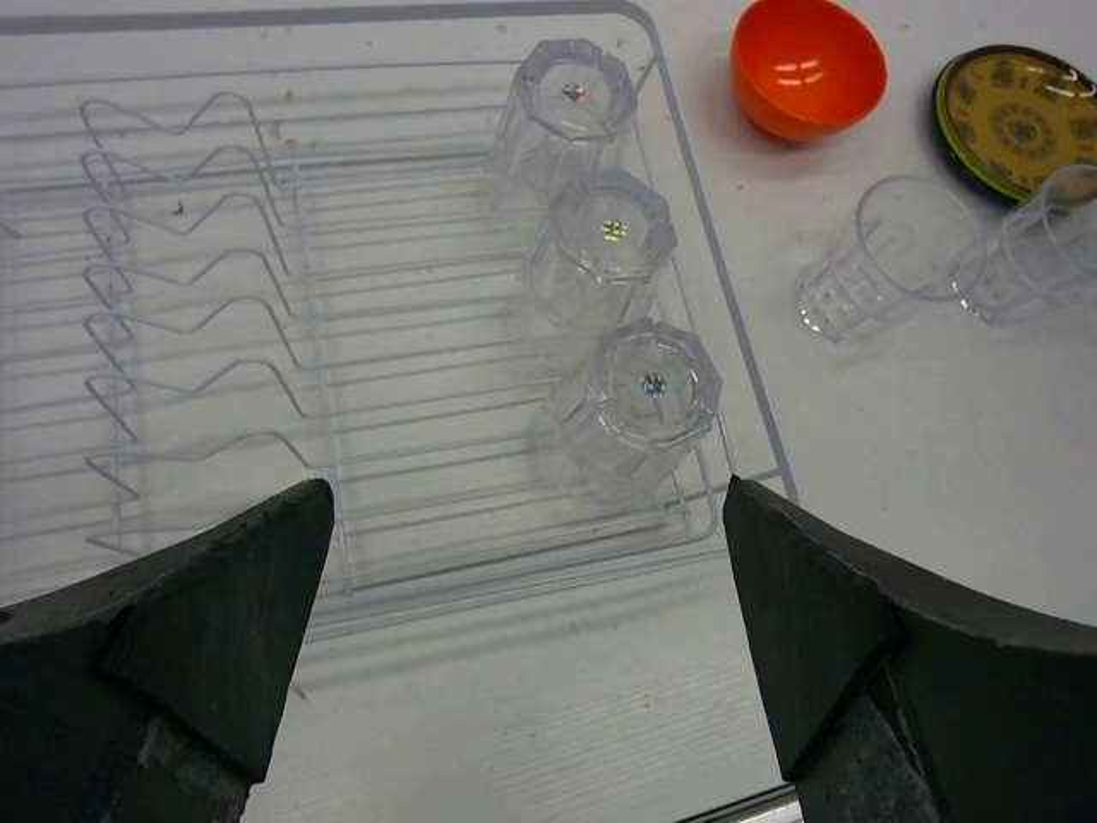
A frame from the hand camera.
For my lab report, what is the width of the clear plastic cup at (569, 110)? 0.064 metres
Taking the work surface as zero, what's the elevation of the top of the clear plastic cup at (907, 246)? 0.066 metres
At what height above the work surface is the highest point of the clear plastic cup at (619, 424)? 0.110 metres
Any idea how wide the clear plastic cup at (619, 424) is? 0.065 metres
